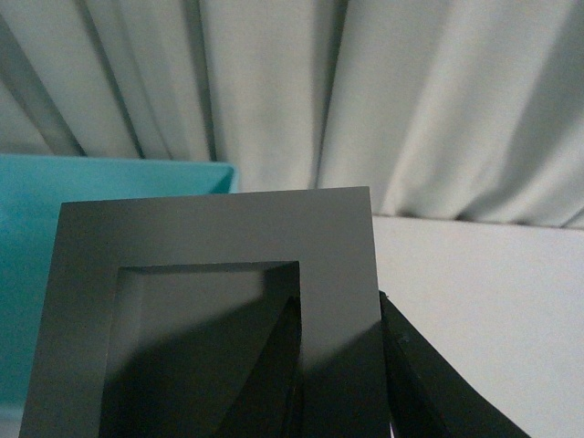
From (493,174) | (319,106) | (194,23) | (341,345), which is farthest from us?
(493,174)

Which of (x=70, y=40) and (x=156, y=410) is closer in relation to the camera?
(x=156, y=410)

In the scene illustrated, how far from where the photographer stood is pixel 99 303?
0.305ft

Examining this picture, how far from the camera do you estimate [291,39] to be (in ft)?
0.971

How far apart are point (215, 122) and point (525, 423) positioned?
1.332 ft

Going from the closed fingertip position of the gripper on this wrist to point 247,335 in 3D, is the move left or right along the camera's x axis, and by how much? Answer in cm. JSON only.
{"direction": "left", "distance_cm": 2.0}

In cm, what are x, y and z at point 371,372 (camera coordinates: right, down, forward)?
(1.8, 3.4, 8.2)

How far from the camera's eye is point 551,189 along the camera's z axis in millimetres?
425

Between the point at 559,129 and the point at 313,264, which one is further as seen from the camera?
the point at 559,129

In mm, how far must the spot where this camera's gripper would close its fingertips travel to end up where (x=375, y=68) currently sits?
255

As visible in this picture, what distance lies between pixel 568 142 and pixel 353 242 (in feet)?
1.269

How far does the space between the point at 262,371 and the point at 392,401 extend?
3.4 cm

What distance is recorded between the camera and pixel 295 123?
365 millimetres

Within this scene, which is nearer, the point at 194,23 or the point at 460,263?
the point at 194,23

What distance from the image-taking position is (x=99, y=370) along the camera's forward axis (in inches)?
3.50

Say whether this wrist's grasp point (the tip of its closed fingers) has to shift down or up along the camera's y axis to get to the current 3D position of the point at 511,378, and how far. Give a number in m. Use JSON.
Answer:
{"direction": "down", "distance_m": 0.130}

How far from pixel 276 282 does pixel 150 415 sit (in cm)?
4.8

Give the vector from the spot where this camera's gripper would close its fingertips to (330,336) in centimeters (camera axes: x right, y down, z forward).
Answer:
(0.1, 0.4, -1.6)

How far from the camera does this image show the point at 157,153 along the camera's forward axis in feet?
1.306

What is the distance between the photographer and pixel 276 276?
0.330 feet

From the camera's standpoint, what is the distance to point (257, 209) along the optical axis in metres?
0.096

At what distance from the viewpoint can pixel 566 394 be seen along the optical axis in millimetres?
346

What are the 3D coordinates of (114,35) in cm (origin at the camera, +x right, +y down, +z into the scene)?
(-14.4, -15.2, 29.1)

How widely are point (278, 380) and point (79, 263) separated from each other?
0.064m

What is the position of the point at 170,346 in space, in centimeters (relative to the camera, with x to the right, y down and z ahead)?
(-3.4, 3.4, 10.0)

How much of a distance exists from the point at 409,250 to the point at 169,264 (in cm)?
39.8

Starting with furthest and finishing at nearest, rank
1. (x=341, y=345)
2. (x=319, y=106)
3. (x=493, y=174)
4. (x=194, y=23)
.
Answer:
(x=493, y=174) → (x=319, y=106) → (x=194, y=23) → (x=341, y=345)
